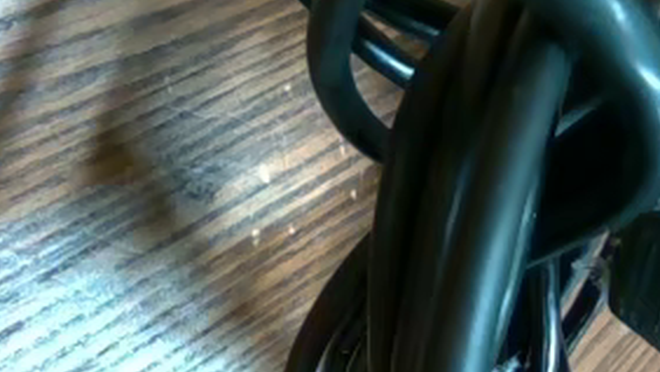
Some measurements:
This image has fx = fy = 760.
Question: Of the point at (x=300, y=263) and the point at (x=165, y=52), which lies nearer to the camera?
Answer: In the comparison between the point at (x=300, y=263) and the point at (x=165, y=52), the closer to the camera is the point at (x=165, y=52).

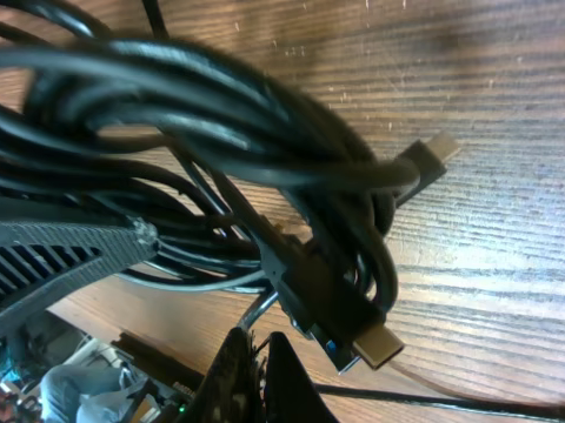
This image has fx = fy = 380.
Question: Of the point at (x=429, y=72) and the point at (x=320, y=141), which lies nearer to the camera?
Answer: In the comparison between the point at (x=429, y=72) and the point at (x=320, y=141), the closer to the camera is the point at (x=320, y=141).

